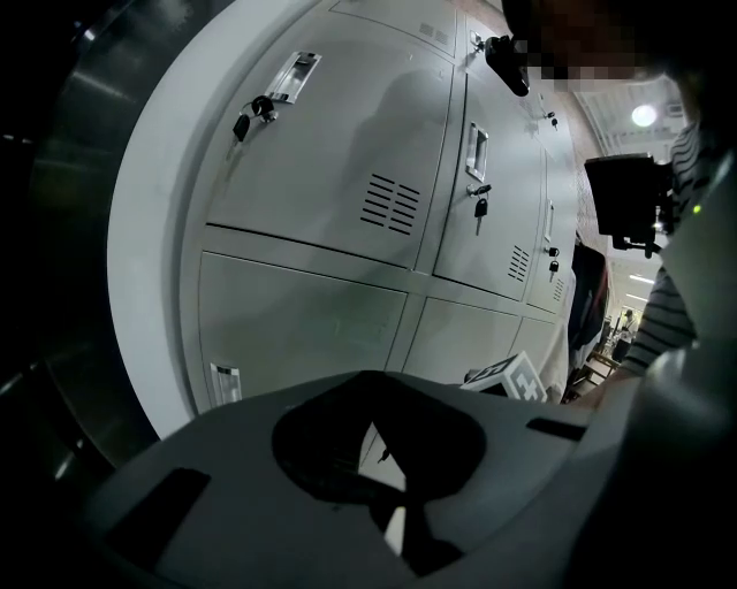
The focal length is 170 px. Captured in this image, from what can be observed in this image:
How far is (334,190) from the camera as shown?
174 mm

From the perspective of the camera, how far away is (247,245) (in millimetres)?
163

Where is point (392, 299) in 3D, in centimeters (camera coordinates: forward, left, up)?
(22.3, -2.9, -1.0)

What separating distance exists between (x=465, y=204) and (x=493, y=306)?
0.19m

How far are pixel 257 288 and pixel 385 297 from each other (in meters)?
0.15

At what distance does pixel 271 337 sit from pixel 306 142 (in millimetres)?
234

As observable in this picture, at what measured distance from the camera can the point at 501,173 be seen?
0.23 m

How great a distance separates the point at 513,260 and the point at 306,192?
1.178 feet

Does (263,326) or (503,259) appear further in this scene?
(503,259)

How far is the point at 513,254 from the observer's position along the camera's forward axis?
0.885 feet

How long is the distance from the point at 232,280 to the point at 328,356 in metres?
0.15

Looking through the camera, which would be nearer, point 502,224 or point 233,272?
point 233,272

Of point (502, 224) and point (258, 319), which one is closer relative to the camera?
point (258, 319)

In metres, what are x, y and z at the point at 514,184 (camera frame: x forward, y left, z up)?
(0.238, -0.270, 0.202)

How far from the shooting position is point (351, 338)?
22.2 cm

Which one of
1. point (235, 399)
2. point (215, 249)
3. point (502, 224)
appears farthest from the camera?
point (502, 224)

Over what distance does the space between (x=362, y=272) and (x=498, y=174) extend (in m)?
0.29

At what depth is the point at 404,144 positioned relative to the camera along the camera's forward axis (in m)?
0.18

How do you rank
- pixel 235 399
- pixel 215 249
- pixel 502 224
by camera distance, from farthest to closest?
pixel 502 224 → pixel 235 399 → pixel 215 249

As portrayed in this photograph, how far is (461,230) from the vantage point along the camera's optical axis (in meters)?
0.23

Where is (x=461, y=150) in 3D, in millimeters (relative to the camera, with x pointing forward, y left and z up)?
(197, -136, 212)

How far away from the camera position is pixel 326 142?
0.515 feet

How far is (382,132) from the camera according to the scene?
168 mm
